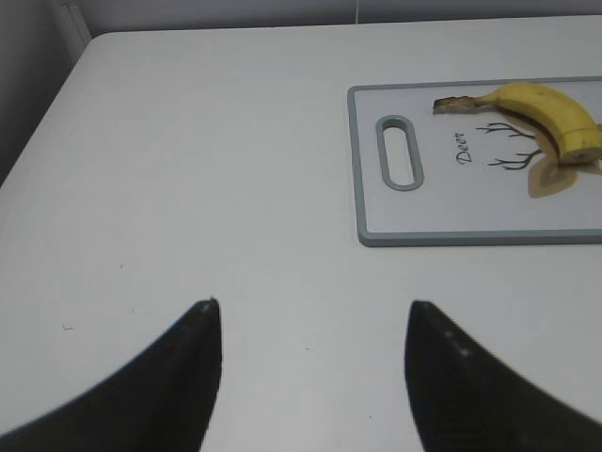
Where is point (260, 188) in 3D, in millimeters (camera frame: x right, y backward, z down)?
(-43, -458, -23)

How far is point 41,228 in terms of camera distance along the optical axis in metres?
0.440

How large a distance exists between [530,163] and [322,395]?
300 millimetres

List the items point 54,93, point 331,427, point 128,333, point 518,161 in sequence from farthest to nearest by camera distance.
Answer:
1. point 54,93
2. point 518,161
3. point 128,333
4. point 331,427

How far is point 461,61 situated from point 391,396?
0.430 metres

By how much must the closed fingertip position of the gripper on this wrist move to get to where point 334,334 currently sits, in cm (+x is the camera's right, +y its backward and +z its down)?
(2.1, -23.3, 6.1)

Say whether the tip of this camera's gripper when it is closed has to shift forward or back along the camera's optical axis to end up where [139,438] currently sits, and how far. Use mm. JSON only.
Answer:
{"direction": "back", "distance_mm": 55}

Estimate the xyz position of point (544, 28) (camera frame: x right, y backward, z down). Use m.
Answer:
(0.319, -0.617, -0.242)

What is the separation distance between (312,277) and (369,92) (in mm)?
258

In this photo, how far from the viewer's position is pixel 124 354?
0.352 meters

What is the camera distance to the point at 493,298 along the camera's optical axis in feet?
1.203

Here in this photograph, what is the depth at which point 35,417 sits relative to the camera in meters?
0.324

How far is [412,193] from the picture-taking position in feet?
1.430

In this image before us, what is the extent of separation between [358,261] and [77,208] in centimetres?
27.8

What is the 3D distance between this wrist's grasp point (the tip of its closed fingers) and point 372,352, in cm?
23.8

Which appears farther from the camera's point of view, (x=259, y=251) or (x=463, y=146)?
(x=463, y=146)

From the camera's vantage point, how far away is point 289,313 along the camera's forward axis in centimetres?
36.7

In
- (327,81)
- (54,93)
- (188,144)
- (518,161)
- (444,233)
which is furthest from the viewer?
(54,93)

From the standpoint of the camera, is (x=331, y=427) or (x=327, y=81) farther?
(x=327, y=81)

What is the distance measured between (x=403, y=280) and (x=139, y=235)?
0.787 feet

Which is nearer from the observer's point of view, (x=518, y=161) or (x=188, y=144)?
(x=518, y=161)

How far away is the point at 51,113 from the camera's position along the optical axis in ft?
1.835

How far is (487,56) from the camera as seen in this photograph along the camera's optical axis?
582 mm

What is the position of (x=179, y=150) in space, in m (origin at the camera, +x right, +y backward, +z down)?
(-0.135, -0.503, -0.067)

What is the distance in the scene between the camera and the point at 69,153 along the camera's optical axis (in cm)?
50.9

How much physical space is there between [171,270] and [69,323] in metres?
0.087

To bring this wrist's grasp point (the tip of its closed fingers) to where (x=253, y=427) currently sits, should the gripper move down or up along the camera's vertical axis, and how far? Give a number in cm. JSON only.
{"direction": "down", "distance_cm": 11.2}
